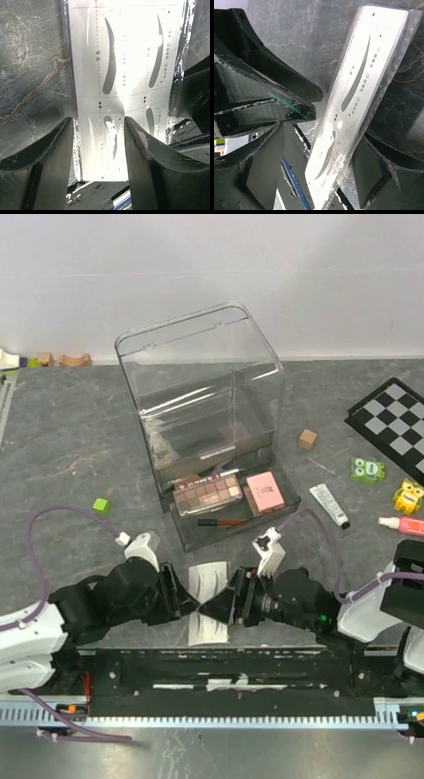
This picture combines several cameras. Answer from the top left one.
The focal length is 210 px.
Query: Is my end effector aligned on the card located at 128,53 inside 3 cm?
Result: no
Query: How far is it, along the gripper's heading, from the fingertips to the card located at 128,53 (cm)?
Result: 3 cm
